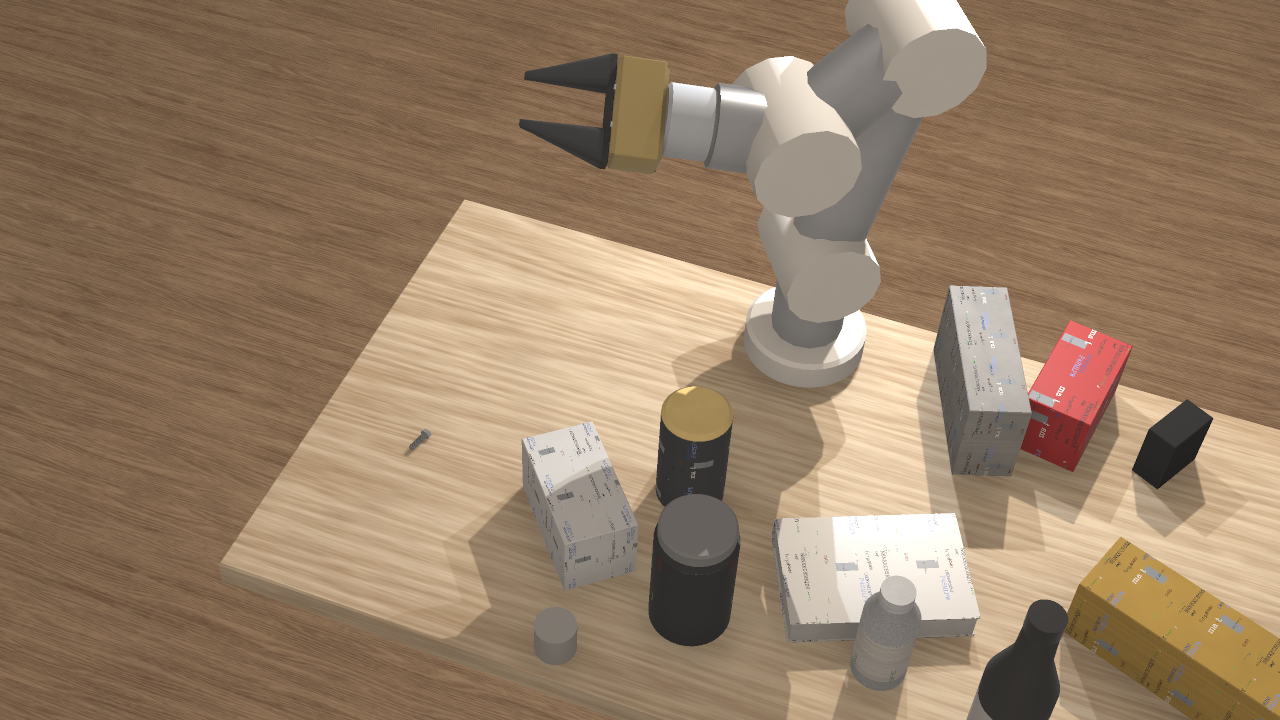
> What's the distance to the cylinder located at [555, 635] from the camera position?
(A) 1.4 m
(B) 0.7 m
A
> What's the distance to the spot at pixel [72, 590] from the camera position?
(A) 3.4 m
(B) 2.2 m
B
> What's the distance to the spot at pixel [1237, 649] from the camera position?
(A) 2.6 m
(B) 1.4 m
B
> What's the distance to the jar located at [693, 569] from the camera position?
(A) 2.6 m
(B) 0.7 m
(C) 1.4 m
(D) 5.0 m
C
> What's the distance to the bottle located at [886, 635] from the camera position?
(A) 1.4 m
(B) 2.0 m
A
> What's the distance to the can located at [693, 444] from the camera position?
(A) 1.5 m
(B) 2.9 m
A
